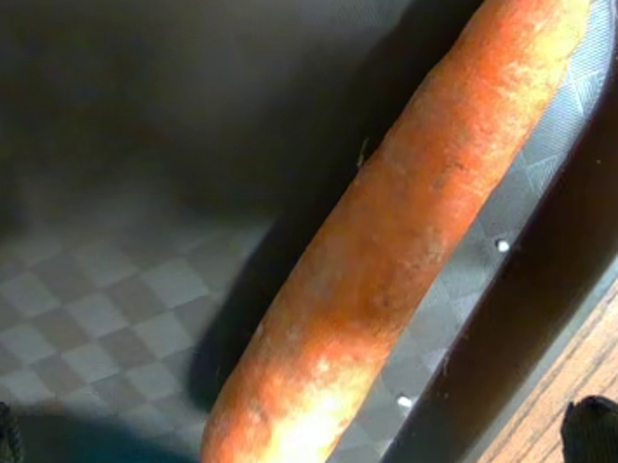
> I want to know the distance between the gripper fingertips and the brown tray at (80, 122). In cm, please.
That's about 7.2 cm.
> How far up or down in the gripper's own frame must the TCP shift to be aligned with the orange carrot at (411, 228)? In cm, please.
You'd move 3.0 cm up.
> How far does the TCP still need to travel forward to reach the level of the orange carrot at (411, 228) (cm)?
Close to 1.5 cm.
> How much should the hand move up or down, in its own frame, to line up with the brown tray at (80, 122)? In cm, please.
It's 4.1 cm up in the gripper's frame.
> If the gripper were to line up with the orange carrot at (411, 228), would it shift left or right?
Right, that's it.
